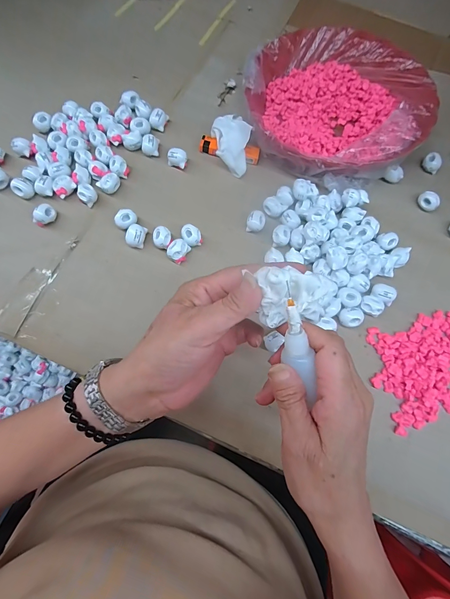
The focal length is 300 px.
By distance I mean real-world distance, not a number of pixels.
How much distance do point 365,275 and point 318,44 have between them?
36.3 cm

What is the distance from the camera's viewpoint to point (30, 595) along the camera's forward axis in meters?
0.187

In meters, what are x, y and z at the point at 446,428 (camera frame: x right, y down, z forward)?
(0.234, 0.136, 0.320)

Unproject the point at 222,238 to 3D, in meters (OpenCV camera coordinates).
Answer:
(-0.003, -0.075, 0.374)

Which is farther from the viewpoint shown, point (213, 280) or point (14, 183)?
point (14, 183)

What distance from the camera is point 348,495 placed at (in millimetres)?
190

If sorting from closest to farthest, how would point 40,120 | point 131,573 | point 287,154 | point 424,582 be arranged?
point 131,573 < point 287,154 < point 40,120 < point 424,582

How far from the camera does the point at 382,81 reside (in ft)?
1.434

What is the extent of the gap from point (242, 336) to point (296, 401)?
0.272 ft

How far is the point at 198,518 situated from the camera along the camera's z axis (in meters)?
0.300

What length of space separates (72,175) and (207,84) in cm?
25.0

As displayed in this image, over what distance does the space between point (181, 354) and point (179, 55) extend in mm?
502

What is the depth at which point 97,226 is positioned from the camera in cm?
37.1

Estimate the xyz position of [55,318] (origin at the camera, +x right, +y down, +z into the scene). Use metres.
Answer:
(-0.190, 0.022, 0.338)

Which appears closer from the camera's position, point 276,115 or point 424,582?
point 276,115

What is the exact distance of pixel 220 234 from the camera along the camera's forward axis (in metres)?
0.376

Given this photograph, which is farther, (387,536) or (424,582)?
(387,536)

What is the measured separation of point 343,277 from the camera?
13.49 inches

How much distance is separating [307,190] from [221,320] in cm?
23.8

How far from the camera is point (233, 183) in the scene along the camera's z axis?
1.317 ft

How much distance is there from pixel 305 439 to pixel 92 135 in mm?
424

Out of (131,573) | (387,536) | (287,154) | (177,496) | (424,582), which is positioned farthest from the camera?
(387,536)

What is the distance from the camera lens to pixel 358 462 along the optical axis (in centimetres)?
19.0
